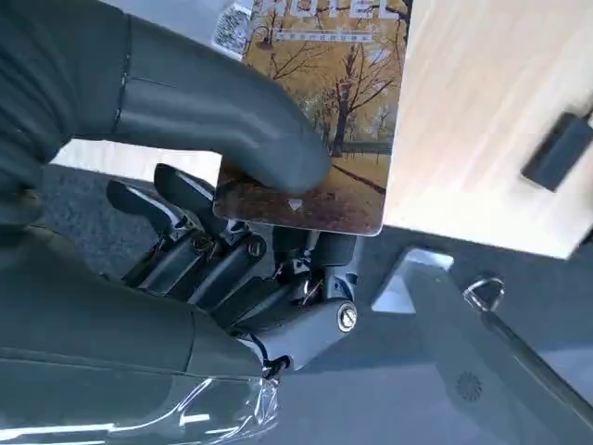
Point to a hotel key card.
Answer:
(349,94)

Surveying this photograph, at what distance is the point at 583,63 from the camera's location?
274 millimetres

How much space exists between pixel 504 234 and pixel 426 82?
0.610 ft

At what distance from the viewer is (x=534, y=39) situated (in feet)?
0.815

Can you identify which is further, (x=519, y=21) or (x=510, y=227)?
(x=510, y=227)

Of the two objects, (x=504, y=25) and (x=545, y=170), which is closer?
(x=504, y=25)

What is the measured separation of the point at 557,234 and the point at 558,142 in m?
0.117

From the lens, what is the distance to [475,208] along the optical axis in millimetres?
320

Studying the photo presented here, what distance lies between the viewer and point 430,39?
0.736 ft

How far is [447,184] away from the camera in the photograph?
29.5 centimetres

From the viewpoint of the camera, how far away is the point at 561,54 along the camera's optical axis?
0.262m

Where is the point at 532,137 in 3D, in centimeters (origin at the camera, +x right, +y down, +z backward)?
(18.2, -6.5, -29.7)

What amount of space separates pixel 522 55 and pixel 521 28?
18mm

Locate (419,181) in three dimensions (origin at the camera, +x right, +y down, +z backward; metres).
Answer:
(0.088, -0.029, -0.282)

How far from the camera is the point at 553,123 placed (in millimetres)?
297

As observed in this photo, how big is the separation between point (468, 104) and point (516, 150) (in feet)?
0.237

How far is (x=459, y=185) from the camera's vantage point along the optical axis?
11.79 inches
